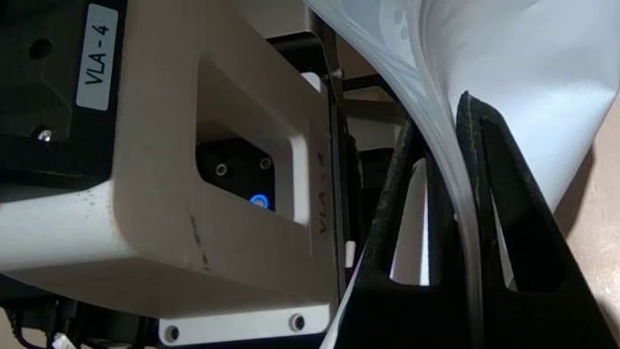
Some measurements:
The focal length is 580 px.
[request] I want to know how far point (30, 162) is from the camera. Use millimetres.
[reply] Approximately 197 mm.
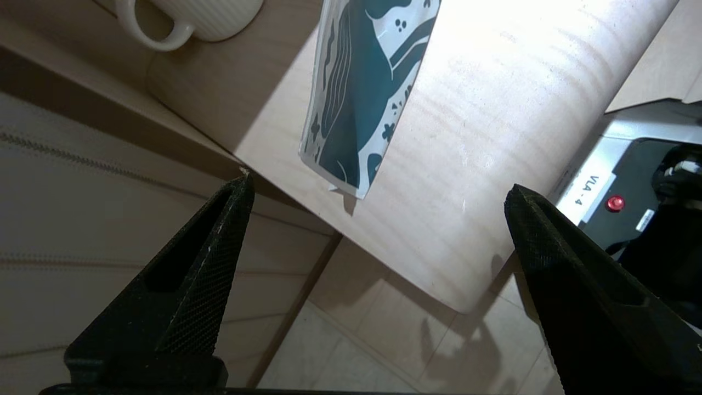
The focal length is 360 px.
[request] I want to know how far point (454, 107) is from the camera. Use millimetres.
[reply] Approximately 233 mm.
